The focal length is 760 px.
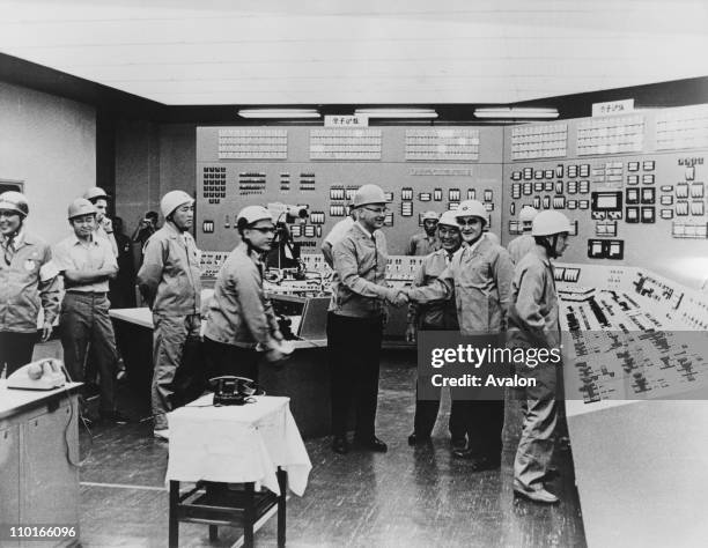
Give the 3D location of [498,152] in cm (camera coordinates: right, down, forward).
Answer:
(150, -127, 795)

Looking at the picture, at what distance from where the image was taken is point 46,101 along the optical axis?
925cm

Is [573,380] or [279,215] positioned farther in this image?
[279,215]

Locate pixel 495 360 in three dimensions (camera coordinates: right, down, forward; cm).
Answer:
(83, 50, 446)

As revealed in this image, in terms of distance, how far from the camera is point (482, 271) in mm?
4359

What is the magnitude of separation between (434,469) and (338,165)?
4.62 metres

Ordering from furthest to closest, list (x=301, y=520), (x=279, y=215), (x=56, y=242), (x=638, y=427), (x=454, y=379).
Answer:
1. (x=56, y=242)
2. (x=279, y=215)
3. (x=454, y=379)
4. (x=301, y=520)
5. (x=638, y=427)

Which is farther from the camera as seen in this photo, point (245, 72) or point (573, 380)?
point (245, 72)

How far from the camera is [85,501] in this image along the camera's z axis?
3.77 m

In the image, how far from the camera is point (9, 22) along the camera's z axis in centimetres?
596

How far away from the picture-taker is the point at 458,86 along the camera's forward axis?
8.24 m

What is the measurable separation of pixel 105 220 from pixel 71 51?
163 centimetres

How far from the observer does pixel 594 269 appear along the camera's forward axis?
660 cm

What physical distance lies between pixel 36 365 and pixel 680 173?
4869mm

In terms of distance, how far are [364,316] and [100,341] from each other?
6.50 ft

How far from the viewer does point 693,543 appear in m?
2.43

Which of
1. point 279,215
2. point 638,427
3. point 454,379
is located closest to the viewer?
point 638,427

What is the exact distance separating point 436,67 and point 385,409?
10.9 ft

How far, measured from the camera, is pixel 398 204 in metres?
8.32

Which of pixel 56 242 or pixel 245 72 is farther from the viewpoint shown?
pixel 56 242

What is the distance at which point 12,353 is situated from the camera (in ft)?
15.6

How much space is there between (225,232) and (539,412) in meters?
5.47

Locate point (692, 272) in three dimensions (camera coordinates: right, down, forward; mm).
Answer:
(1991, -10, 4496)
